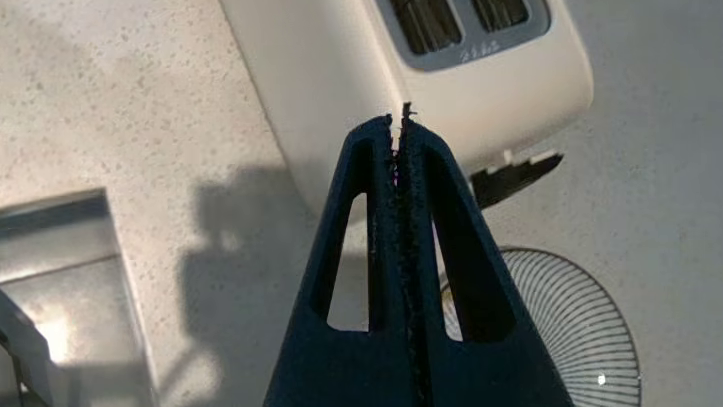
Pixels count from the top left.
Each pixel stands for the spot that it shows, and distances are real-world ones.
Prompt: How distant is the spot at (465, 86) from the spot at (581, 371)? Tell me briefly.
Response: Best guess: 0.279 metres.

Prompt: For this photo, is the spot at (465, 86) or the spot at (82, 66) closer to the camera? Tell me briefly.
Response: The spot at (465, 86), by the look of it.

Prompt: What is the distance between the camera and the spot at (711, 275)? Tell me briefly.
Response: About 0.558 metres.

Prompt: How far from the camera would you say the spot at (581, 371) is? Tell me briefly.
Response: It's 0.481 metres away.

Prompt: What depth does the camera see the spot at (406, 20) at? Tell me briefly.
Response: 0.292 metres.

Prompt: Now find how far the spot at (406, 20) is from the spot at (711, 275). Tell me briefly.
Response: Roughly 0.407 metres in a straight line.

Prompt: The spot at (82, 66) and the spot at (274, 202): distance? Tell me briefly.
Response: Best guess: 0.146 metres.

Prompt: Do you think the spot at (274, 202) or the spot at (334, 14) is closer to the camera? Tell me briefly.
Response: The spot at (334, 14), I think.

